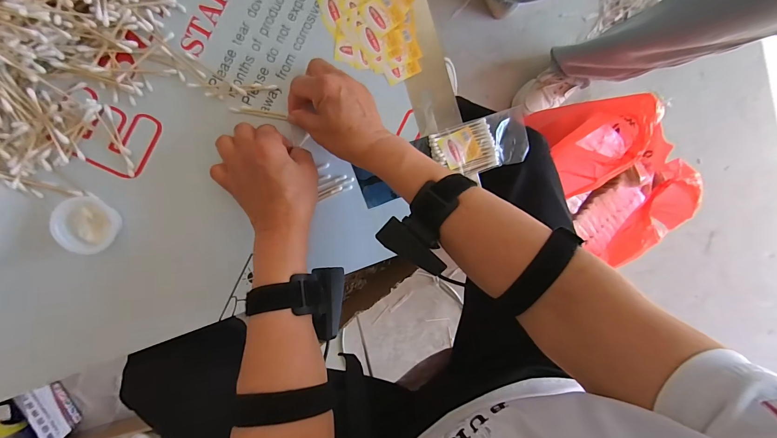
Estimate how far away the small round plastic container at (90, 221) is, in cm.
32.5
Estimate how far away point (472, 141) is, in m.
0.40
